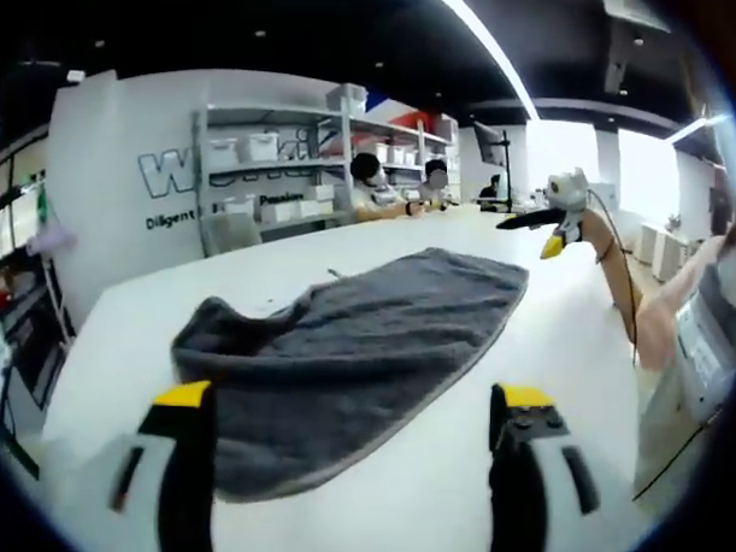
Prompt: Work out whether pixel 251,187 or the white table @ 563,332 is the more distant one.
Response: Pixel 251,187 sits farther back.

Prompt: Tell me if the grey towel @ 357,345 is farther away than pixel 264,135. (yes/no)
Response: No.

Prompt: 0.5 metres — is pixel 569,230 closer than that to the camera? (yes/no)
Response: Yes.

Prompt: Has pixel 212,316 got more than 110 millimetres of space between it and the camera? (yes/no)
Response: Yes.

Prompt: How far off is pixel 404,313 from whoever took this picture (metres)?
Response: Pixel 404,313 sits about 0.368 metres away.

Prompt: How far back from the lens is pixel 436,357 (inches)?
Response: Its depth is about 10.5 inches.

